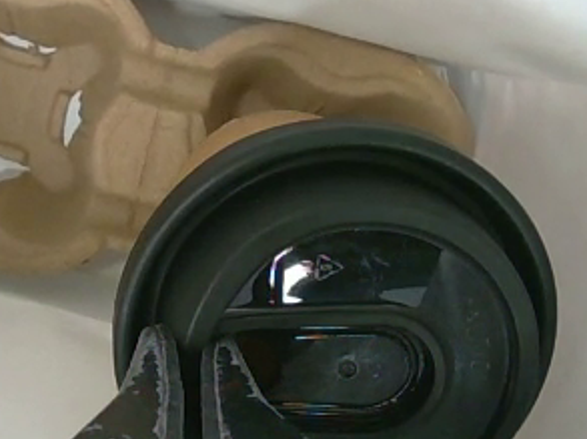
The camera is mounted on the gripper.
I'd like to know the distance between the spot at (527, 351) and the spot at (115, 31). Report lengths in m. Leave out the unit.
0.173
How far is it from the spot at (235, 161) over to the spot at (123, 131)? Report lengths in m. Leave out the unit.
0.126
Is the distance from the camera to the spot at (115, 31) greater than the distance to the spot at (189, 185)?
yes
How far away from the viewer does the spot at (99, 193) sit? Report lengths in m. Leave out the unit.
0.263
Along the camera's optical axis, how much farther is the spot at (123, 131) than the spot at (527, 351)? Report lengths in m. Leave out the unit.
0.107
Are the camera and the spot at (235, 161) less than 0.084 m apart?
no
